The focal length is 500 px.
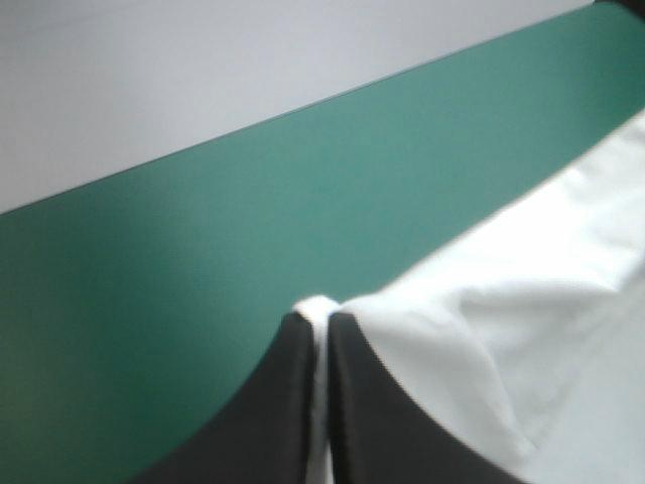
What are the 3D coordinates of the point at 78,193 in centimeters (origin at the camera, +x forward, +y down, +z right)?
(61.0, -2.9, -29.1)

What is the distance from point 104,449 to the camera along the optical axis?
442mm

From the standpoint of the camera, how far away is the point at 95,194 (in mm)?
610

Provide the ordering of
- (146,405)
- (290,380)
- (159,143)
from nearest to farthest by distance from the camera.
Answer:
(290,380), (146,405), (159,143)

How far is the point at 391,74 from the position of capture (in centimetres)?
72.4

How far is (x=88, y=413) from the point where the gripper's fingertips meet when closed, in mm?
427

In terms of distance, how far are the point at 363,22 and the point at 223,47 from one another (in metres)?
0.223

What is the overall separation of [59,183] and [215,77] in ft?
0.836

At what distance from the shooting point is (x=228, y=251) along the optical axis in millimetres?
560

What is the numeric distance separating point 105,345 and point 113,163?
0.241m

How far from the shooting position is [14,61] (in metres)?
0.733

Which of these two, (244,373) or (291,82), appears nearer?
(244,373)

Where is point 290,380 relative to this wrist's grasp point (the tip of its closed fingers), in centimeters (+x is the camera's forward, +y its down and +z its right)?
(-3.5, -0.4, -0.6)

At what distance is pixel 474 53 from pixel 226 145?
0.397 meters

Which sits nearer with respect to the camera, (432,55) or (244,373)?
(244,373)

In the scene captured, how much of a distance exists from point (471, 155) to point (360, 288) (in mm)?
242

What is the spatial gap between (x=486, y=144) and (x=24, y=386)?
0.582 metres

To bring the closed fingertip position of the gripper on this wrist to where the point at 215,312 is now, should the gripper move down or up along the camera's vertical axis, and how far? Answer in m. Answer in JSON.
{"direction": "down", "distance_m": 0.067}

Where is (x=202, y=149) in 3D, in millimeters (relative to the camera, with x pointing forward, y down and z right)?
(649, -88, -151)

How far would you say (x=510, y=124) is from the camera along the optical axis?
2.196ft

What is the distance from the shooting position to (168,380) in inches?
18.76

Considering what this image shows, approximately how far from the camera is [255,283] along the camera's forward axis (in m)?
0.536

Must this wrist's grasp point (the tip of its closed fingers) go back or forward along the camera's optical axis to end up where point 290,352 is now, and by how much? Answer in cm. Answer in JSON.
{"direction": "back", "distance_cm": 2.5}

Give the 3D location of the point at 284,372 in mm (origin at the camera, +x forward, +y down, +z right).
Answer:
(88, 27, -6)

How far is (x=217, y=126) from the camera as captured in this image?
668 mm

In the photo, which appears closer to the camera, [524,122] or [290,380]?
[290,380]

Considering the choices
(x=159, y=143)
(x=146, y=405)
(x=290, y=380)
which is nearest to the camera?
(x=290, y=380)
